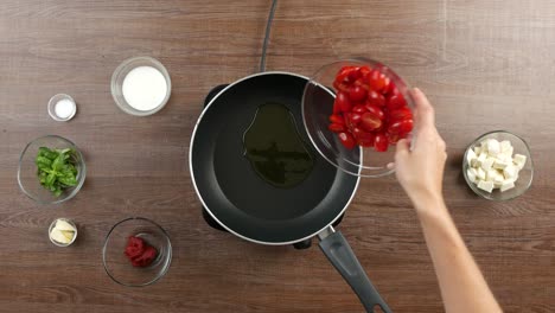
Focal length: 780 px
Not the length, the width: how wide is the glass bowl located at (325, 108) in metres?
0.17 metres

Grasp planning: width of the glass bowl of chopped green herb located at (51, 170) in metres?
0.11 metres

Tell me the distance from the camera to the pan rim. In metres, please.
1.17 metres

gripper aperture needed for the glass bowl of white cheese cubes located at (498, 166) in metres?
0.11 metres

